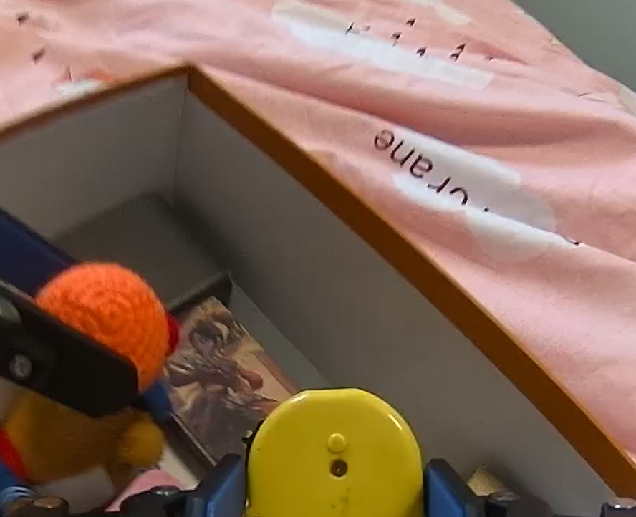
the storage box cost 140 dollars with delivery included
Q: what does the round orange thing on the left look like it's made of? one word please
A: yarn
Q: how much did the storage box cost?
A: it cost 140 dollars with delivery included.
Q: If I drew a straight line from the spot at (334, 472) to the plush toy at (32, 440), how long would it be (metres)? Tell me briefly.
A: Estimated: 0.117 meters.
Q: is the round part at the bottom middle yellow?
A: yes, it's bright yellow.
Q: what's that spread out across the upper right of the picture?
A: it's a pink printed cloth with white patches and some lettering on it.
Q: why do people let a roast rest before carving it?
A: resting helps the meat hold on to its juices when you cut it.
Q: From this vantage point, how far off is the plush toy at (32, 440) (metres)? Tell me briefly.
A: I'd estimate 0.170 meters.
Q: Could you check if the picture card at (220, 373) is closer to the camera than 0.44 meters? Reply YES or NO.
A: YES
